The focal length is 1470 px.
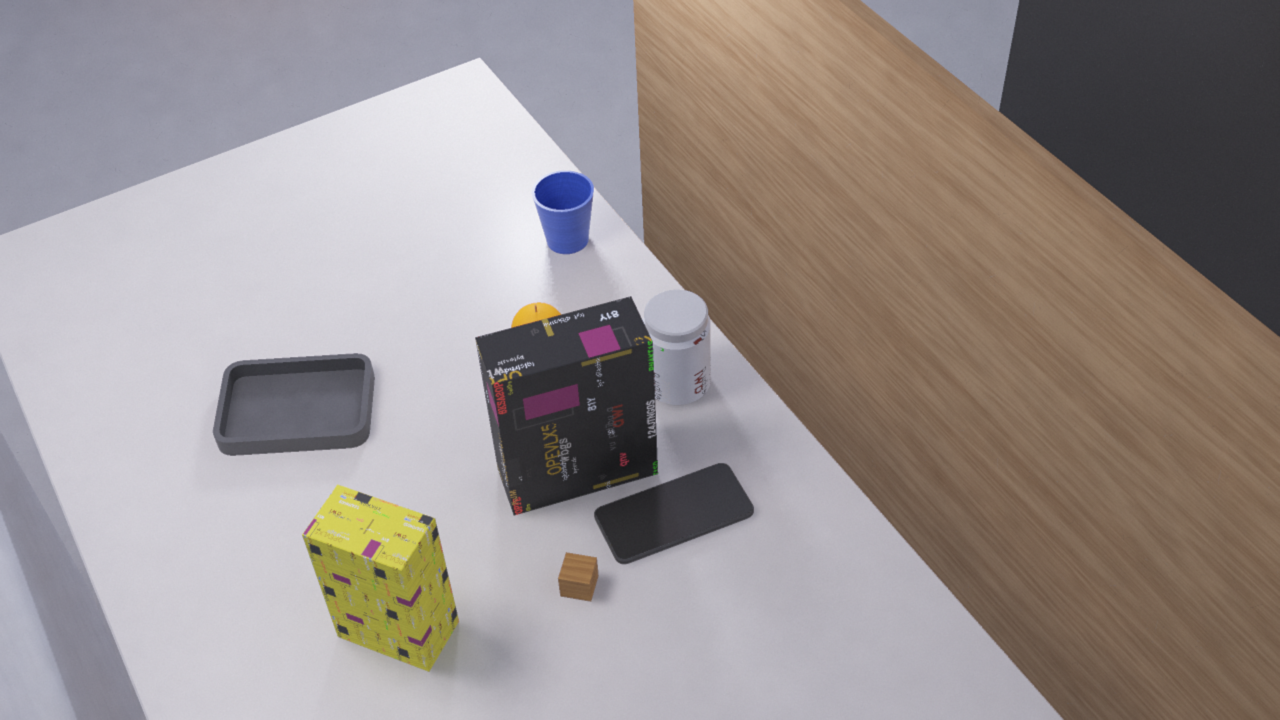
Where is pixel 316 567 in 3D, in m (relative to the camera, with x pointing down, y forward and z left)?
(0.185, 1.310, 0.289)

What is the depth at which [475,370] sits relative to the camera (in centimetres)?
162.5

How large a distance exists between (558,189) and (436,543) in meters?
0.578

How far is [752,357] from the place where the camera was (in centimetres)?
225.3

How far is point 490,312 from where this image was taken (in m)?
1.685

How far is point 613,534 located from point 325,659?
0.988 feet

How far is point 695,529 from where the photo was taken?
1461 mm

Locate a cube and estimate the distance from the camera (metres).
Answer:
(578, 576), 1.401 metres

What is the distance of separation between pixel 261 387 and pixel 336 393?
0.280 ft

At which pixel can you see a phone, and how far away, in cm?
[673, 513], 147.5 cm

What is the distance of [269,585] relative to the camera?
1.443 meters

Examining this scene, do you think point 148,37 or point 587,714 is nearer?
point 587,714

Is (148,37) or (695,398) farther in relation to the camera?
(148,37)

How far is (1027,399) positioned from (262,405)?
0.841m

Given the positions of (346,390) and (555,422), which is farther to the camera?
(346,390)

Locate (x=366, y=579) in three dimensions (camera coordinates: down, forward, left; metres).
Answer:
(0.192, 1.286, 0.240)

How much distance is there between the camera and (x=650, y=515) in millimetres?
1474

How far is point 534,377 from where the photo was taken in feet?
4.432

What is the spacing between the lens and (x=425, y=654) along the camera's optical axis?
1350 mm
